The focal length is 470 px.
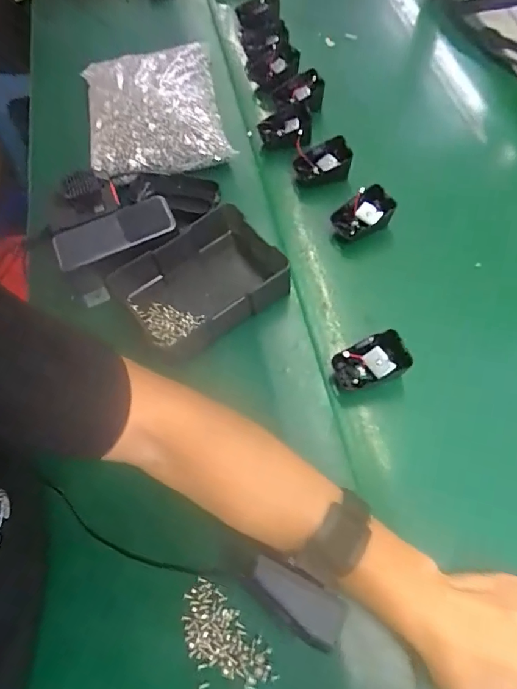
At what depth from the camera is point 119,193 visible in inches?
22.61

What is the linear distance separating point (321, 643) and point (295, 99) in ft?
2.030

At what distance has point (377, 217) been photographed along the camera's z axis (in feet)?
1.794

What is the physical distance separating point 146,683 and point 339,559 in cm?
18.6

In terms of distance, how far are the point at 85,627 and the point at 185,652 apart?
0.082 meters

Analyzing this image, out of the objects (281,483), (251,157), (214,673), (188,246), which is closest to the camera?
(281,483)

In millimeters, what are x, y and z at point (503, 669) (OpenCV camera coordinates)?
(157, 207, 303)

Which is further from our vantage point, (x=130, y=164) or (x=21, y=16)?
(x=21, y=16)

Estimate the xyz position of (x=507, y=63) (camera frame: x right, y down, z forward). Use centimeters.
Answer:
(36.1, -40.8, 68.9)

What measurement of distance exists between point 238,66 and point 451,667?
2.490ft

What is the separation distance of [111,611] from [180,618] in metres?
0.055

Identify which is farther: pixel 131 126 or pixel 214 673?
pixel 131 126

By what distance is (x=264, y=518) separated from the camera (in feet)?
1.060

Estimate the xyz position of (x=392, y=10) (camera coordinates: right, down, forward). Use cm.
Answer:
(22.1, -54.8, 77.9)

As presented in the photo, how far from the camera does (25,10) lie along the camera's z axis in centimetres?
84.6

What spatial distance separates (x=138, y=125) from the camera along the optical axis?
1.877 feet

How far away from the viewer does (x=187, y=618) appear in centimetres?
38.0

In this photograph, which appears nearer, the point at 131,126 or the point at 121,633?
the point at 121,633

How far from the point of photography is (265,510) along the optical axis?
321mm

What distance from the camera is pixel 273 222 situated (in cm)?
57.8

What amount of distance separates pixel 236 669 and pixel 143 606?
0.087 metres

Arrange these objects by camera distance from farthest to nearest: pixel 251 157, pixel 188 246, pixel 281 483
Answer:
pixel 251 157, pixel 188 246, pixel 281 483

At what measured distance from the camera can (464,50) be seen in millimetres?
707
